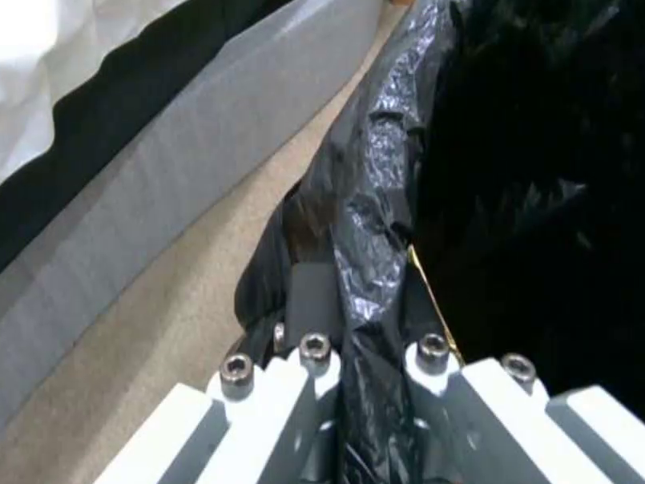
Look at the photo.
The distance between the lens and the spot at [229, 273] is 61 cm.
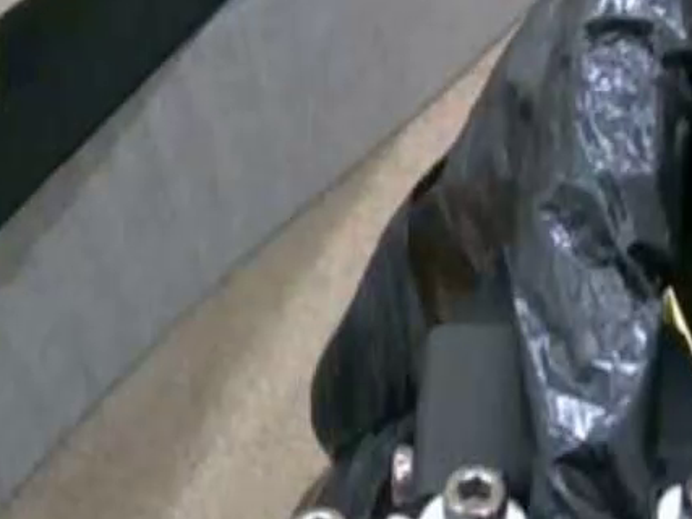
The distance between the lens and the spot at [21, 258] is 52 cm.
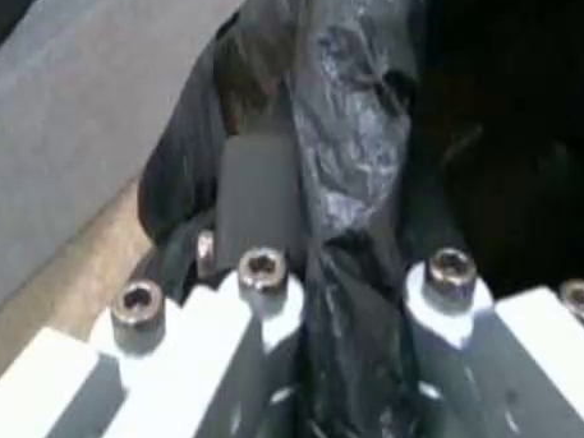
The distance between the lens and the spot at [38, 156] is 54 cm.
